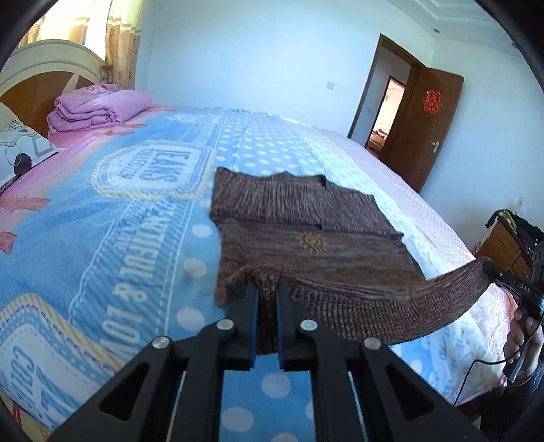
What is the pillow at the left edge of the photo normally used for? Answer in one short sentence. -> It is used to support the head while resting or sleeping.
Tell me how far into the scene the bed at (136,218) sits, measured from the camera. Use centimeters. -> 29.1 centimeters
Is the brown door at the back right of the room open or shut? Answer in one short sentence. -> The door is open.
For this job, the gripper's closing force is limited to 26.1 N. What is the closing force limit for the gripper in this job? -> 26.1 N
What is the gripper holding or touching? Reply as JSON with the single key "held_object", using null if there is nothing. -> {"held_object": "dark brownish-grey cloth"}
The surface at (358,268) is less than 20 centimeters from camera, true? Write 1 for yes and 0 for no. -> 0
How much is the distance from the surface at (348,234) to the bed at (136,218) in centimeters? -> 38.8 centimeters
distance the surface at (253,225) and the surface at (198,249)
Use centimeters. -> 10.9 centimeters
